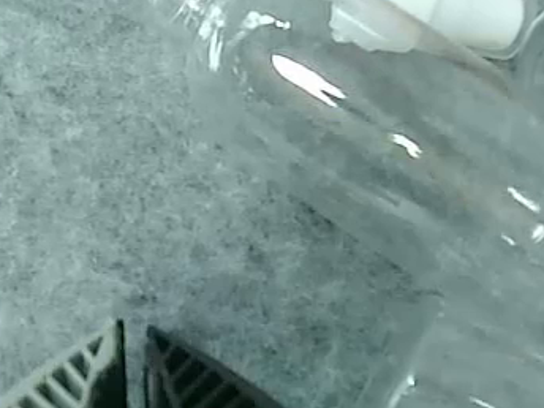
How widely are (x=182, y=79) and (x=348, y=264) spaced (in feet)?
0.19

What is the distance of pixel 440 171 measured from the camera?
157 mm

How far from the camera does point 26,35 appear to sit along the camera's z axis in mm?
166

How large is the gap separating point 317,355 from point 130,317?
41mm

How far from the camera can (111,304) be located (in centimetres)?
15.1

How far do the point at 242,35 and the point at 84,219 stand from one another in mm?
54

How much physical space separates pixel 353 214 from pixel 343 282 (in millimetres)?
15

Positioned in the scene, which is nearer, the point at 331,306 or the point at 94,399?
the point at 94,399

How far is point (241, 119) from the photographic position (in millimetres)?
164

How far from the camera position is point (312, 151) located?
161mm

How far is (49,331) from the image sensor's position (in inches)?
5.82

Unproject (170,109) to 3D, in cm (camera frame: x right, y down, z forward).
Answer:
(-2.4, -2.2, 16.5)

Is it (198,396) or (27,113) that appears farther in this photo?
(27,113)

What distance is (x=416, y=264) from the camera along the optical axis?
16.1 centimetres

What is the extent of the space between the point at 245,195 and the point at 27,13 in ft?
0.22

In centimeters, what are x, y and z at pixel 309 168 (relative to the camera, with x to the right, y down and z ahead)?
(0.8, -0.8, 16.3)

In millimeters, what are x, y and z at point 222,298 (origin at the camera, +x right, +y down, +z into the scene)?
(-11, 21, 155)

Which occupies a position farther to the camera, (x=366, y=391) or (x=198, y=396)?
(x=366, y=391)

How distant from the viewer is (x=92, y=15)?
6.68 inches

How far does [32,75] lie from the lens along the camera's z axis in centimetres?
16.4

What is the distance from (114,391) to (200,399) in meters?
0.02
